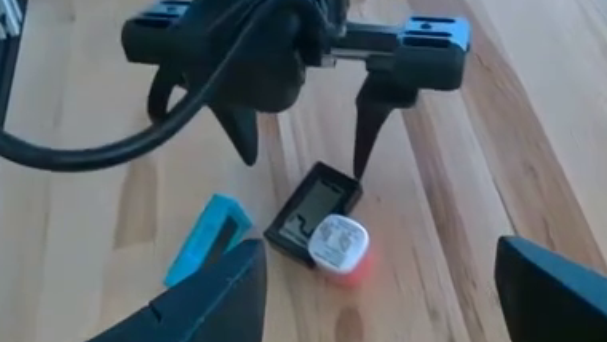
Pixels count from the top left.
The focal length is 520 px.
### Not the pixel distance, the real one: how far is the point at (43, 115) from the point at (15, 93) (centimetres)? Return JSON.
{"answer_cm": 5}

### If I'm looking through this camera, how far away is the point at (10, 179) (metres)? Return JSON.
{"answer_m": 0.42}

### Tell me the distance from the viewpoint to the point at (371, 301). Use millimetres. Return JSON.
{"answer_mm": 306}

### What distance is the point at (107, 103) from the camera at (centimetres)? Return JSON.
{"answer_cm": 43}

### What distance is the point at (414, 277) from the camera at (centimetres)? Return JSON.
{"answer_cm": 31}

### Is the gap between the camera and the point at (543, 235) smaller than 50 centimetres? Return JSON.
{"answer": true}

